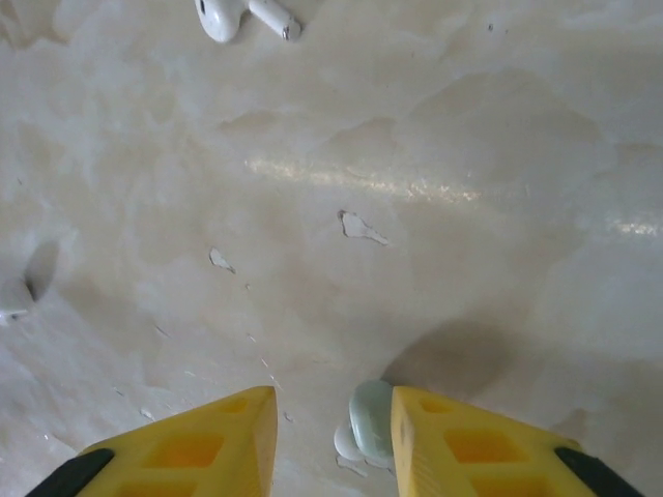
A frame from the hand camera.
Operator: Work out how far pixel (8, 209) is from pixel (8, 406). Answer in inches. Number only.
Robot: 4.2
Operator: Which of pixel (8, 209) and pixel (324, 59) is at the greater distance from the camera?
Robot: pixel (8, 209)
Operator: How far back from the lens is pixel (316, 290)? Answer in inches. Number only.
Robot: 4.9
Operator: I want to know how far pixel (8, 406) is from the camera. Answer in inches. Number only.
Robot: 8.5
